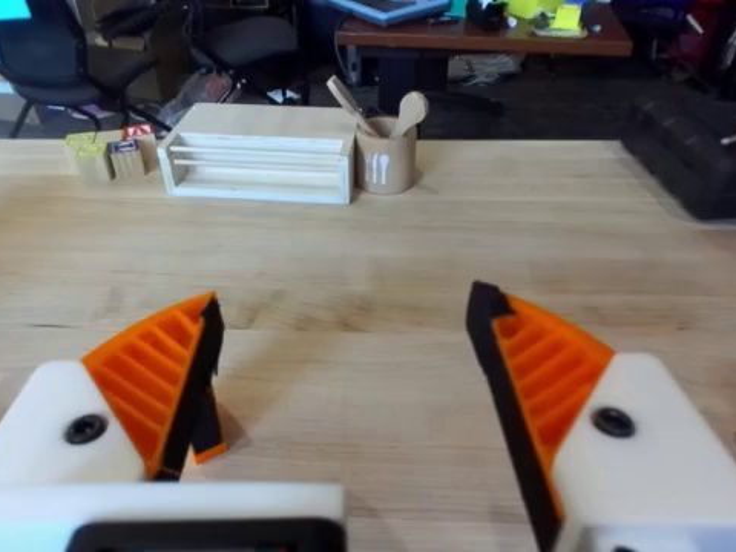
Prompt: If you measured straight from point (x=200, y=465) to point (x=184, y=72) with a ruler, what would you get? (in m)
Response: About 2.936 m.

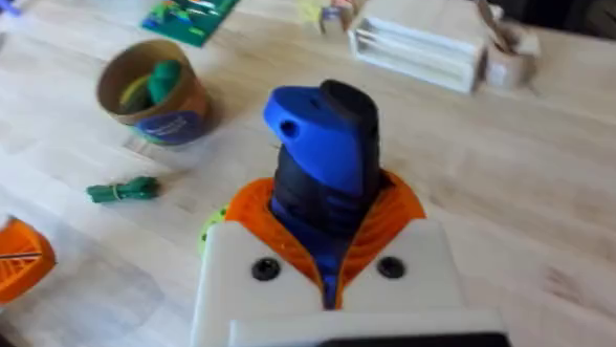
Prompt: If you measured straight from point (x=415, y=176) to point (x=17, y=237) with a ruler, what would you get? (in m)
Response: About 0.438 m.

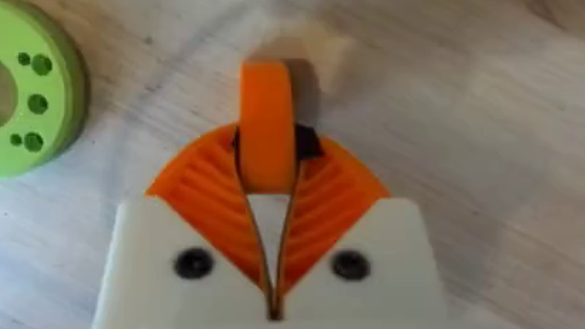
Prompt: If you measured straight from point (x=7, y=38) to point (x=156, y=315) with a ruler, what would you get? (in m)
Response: About 0.184 m.

